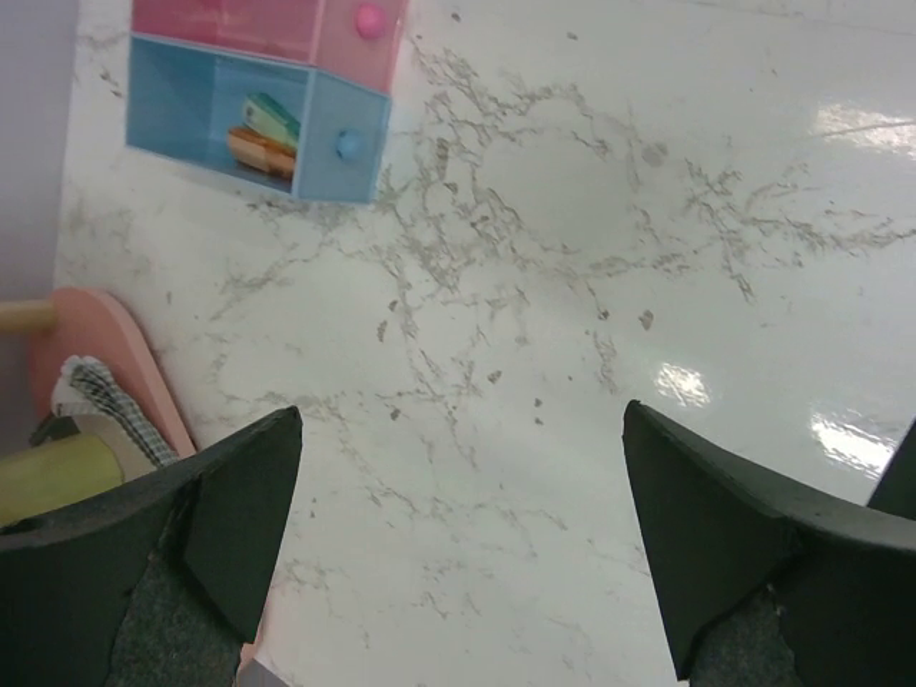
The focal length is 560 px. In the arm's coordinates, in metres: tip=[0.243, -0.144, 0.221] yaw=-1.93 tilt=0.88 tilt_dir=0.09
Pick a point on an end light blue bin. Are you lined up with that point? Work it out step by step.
End light blue bin: at (189, 89)
Spot straight below the gripper: (626, 339)
Error right in the picture ≈ -0.320 m
Error up in the picture ≈ 0.181 m
Picture right, in the arm's axes = (cos(yaw), sin(yaw)) = (cos(-1.93), sin(-1.93)) = (-0.352, -0.936)
Picture up, in the arm's axes = (-sin(yaw), cos(yaw)) = (0.936, -0.352)
Move = error right · picture right + error up · picture up = -0.320 · (-0.352, -0.936) + 0.181 · (0.936, -0.352) = (0.282, 0.236) m
Goal = tip + move = (0.243, -0.144) + (0.282, 0.236) = (0.525, 0.092) m
Distance to move = √(0.282² + 0.236²) = 0.368 m
Lined up (within 0.02 m)? 0.368 ≥ 0.02, so no
